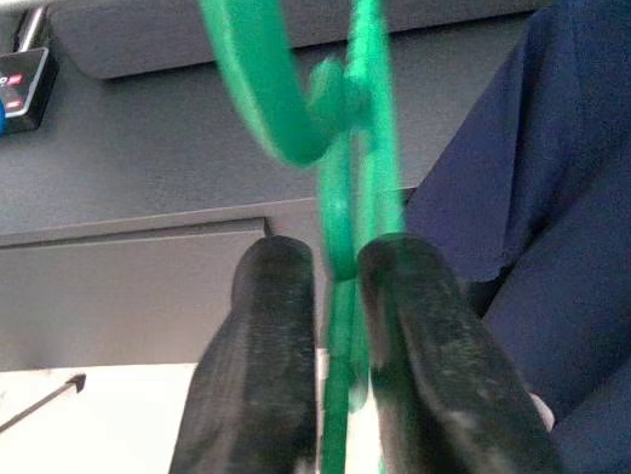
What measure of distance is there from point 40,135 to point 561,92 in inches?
16.87

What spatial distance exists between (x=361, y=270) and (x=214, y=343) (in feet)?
0.11

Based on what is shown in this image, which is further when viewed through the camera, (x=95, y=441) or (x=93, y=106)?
(x=95, y=441)

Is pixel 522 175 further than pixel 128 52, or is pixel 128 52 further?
pixel 128 52

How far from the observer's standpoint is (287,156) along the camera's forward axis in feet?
0.24

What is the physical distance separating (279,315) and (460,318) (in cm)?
2.5

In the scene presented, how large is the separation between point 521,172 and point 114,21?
337 mm

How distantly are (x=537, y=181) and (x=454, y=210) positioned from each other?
0.06 metres

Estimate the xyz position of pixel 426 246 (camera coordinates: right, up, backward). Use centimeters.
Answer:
(2.0, -0.2, -8.7)

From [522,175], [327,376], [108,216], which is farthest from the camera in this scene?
[108,216]

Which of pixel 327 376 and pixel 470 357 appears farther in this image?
pixel 327 376

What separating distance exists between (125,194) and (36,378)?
0.71 metres

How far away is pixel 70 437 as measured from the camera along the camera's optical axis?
866 millimetres

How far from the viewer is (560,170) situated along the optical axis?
10.95 inches

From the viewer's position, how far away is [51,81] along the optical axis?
0.48m

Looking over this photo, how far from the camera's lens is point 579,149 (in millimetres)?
265

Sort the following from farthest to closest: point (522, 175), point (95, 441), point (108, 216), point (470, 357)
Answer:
point (95, 441)
point (108, 216)
point (522, 175)
point (470, 357)

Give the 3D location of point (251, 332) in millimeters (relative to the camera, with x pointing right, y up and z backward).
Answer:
(-8, -12, -64)

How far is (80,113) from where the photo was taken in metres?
0.45

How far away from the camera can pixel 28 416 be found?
767 millimetres

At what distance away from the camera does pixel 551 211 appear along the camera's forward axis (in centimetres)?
30.8

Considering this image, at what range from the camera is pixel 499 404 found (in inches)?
2.25

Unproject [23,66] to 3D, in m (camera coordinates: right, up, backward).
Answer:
(-0.300, 0.175, -0.493)
